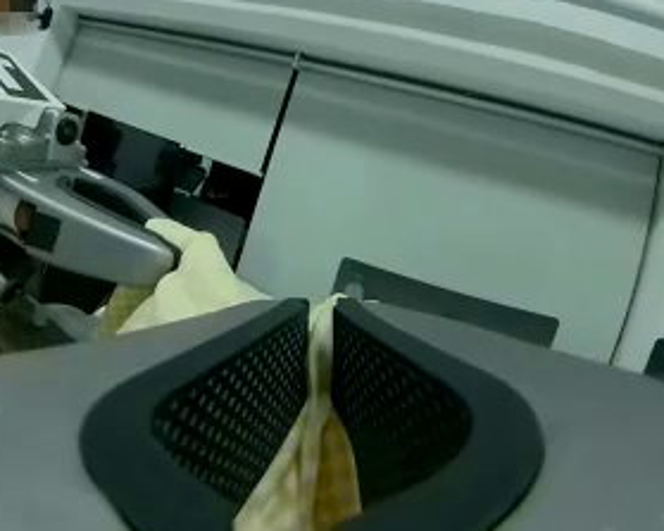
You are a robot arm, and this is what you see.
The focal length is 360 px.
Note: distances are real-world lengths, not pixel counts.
**Measure how far the point at (274, 279) and the point at (284, 70) are from each other. Tell me briefly.**
The distance is about 1.00 m.

**The point at (636, 32) and the point at (284, 70): which is further from the camera? Tell me briefly.**
The point at (284, 70) lies farther out.

**Need the closer of the point at (415, 251) and the point at (436, 305) to the camera. Tell me briefly.**
I'd say the point at (436, 305).

**Find the distance between the point at (274, 279) and the camera. Tell me briefly.**
1.70 m, roughly.

